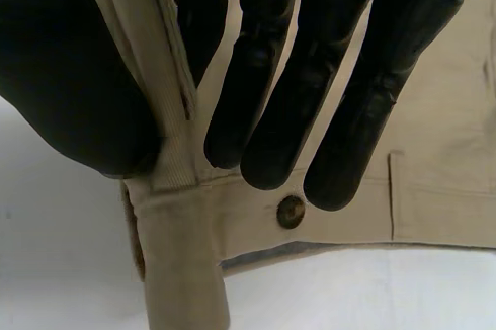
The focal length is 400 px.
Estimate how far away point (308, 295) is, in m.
0.238
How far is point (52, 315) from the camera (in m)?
0.179
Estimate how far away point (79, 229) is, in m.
0.187
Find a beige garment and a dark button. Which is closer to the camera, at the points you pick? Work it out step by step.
Beige garment: pixel (448, 181), depth ≈ 27.9 cm
Dark button: pixel (291, 211), depth ≈ 22.5 cm
Compare the depths: 22.5 < 27.9
Answer: dark button
